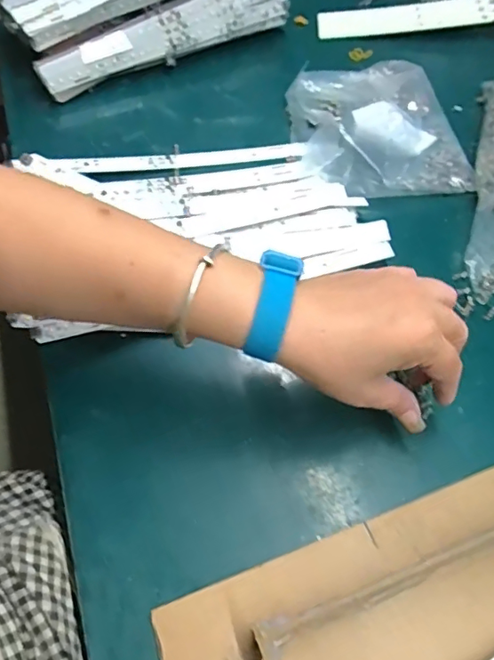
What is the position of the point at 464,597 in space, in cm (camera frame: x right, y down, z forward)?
(12.6, 15.5, 29.8)

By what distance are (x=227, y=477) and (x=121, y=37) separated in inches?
18.55

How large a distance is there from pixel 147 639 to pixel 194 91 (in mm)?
574

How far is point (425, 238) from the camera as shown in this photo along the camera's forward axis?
49.1 cm

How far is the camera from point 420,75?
53.6cm

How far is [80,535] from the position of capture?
0.32 m

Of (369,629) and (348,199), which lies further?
(348,199)

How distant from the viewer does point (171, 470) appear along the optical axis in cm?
34.8

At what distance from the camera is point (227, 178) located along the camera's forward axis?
48.1 cm

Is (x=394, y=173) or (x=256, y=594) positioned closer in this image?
(x=256, y=594)

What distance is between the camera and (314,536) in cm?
31.9

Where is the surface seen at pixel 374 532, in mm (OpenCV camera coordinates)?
(79, 126, 319)

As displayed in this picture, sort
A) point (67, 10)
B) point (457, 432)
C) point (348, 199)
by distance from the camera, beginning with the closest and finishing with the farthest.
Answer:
1. point (457, 432)
2. point (348, 199)
3. point (67, 10)

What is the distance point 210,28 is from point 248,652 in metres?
0.60

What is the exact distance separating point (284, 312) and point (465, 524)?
180 mm

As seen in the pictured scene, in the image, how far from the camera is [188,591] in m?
0.30

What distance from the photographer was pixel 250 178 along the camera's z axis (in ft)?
1.57

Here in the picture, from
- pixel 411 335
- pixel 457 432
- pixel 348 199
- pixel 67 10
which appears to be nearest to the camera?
pixel 411 335

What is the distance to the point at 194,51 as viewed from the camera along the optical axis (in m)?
0.59

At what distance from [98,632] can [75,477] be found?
94mm

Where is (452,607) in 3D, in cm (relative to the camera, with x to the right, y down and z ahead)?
(11.9, 16.0, 29.6)

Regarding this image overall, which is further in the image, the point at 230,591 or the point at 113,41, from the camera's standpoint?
the point at 113,41

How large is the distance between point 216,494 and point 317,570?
0.08m
